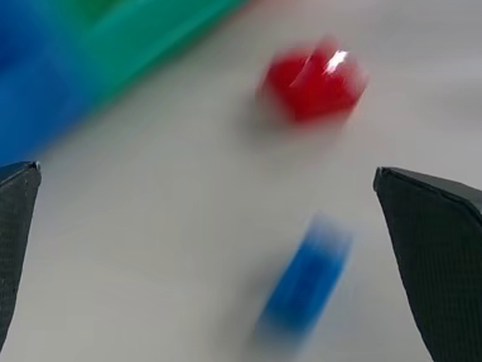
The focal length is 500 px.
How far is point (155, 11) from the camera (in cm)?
21.2
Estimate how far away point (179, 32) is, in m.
0.220
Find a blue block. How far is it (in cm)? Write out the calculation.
Position in the image: (304, 288)
Endpoints: (287, 266), (332, 290)
Apparent span = √((332 - 287)² + (290 - 266)²) = 51 px
Actual span ≈ 1.6 cm
Distance from the camera = focal length · actual span / apparent span = 500 · 1.6 / 51 = 15.7 cm
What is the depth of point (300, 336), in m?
0.165
